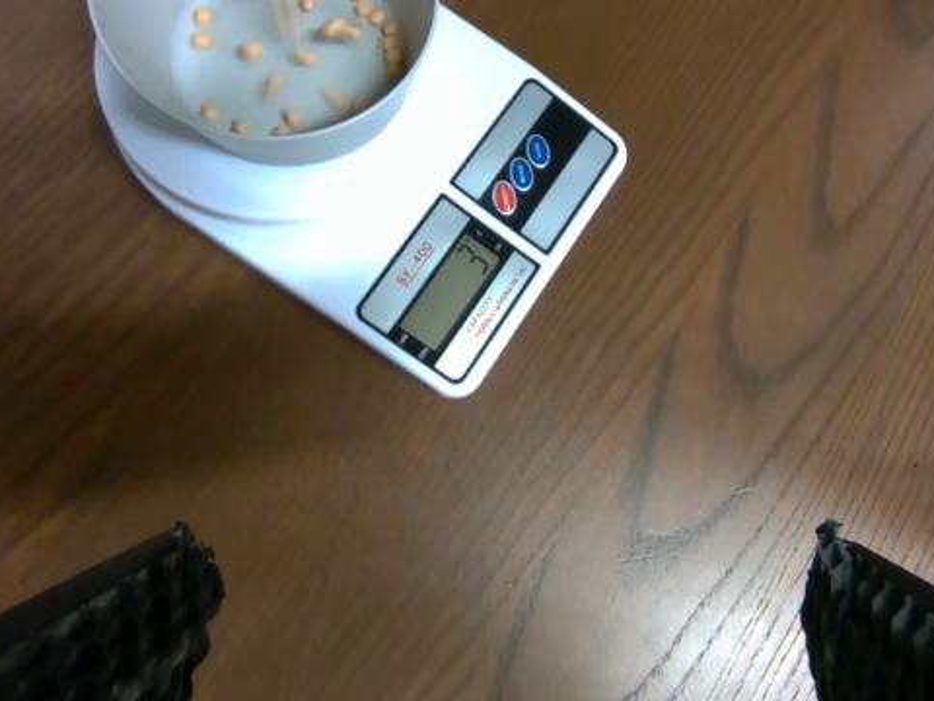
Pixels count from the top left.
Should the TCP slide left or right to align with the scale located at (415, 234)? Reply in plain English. Measured against the claw, the scale located at (415, 234) lies left.
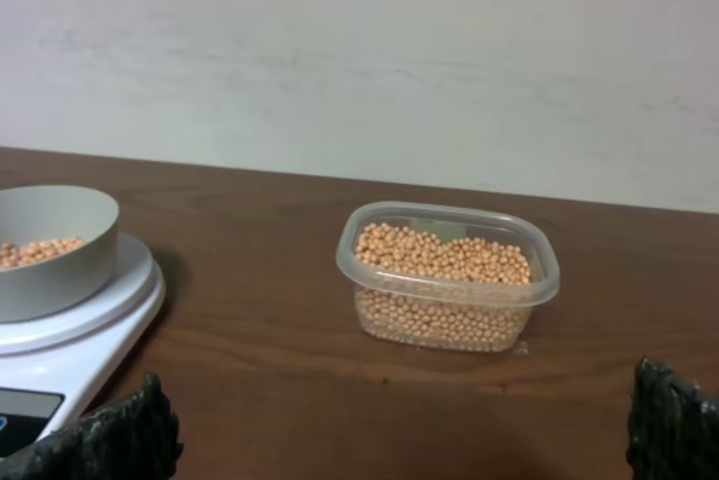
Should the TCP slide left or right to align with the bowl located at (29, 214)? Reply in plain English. Measured against the claw, the bowl located at (29, 214) lies left.
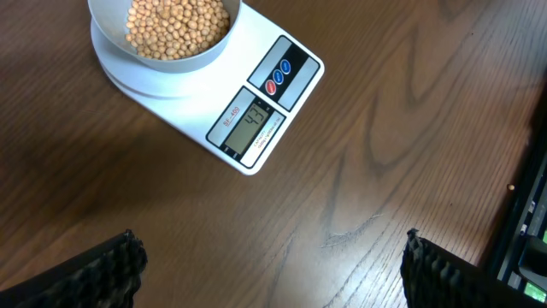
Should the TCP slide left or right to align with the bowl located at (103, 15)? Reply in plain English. Measured against the claw, the bowl located at (103, 15) lies left.
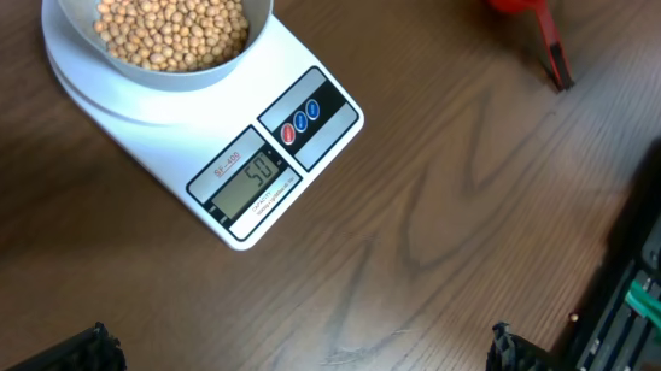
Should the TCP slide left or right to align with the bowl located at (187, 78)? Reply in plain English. Measured against the claw, the bowl located at (187, 78) lies left.
